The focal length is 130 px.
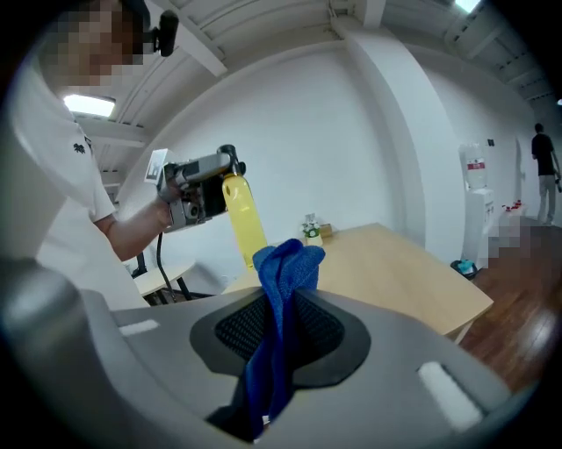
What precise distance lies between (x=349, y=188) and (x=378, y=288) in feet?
2.797

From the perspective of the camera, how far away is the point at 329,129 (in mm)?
943

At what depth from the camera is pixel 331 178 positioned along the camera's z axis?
102.7 cm

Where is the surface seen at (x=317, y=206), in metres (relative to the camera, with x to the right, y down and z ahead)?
(0.298, -0.127, 1.097)

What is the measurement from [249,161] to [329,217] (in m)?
0.873

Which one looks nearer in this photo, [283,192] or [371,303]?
[371,303]

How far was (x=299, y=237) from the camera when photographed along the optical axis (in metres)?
1.185

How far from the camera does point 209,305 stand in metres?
0.066

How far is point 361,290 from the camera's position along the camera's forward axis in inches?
15.28

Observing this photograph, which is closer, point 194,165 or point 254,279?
point 194,165

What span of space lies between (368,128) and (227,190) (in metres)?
1.291

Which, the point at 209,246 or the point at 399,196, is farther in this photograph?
the point at 209,246

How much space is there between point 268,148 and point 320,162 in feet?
1.562

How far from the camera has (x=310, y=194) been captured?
1.089 meters

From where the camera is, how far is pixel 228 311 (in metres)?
0.063

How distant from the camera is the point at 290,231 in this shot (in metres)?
1.193

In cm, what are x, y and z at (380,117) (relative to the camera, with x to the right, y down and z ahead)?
(85.5, -91.0, 80.8)

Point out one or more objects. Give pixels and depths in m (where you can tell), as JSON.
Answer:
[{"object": "cloth", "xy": [283, 289], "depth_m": 0.096}, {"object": "bottle", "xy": [246, 219]}]
